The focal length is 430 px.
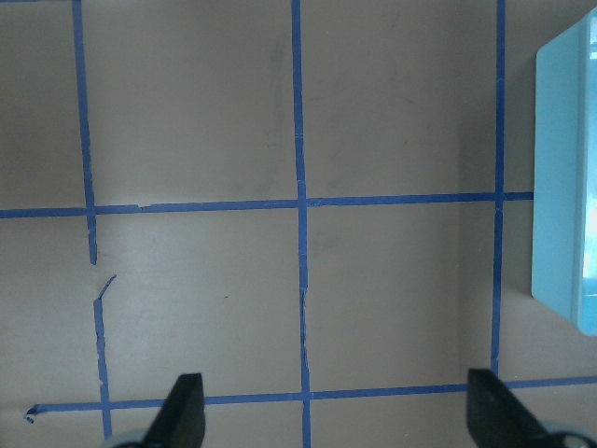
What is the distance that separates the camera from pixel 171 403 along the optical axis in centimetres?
12.4

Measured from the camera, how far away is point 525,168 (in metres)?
0.52

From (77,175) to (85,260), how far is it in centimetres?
10.0

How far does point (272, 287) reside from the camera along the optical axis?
1.723 feet

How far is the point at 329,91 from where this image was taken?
50.2 centimetres

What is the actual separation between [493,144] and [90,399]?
0.58 meters

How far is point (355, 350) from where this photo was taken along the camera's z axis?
53.9 centimetres

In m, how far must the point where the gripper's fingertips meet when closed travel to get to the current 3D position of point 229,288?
0.38

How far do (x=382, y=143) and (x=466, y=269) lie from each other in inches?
7.34

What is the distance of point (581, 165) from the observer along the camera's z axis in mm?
426

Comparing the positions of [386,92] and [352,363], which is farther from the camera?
[352,363]

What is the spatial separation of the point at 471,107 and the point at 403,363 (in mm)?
322

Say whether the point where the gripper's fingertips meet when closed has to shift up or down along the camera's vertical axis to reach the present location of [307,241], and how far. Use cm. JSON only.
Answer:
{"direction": "up", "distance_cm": 3.7}

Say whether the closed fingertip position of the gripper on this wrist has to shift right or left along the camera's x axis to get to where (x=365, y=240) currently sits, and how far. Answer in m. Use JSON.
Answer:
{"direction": "right", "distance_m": 0.066}

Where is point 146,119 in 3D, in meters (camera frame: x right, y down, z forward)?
(-0.176, -0.119, 0.497)

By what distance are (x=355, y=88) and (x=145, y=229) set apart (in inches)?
11.66

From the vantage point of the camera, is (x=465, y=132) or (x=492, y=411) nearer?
(x=492, y=411)

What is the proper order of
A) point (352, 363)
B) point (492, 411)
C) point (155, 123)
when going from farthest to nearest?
point (352, 363)
point (155, 123)
point (492, 411)

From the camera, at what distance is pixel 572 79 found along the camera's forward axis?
439mm

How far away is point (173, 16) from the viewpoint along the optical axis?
1.591ft

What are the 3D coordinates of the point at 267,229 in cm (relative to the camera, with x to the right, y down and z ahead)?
(-4.0, 0.6, 51.7)

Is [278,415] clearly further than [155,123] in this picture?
Yes

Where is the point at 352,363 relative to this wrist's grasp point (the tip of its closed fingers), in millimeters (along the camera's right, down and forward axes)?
(53, 116, 380)

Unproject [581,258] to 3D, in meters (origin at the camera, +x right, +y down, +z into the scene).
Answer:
(0.280, 0.034, 0.431)

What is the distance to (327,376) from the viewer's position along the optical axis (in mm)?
541

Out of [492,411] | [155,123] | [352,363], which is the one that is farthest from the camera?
[352,363]

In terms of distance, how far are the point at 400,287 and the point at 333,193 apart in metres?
0.14
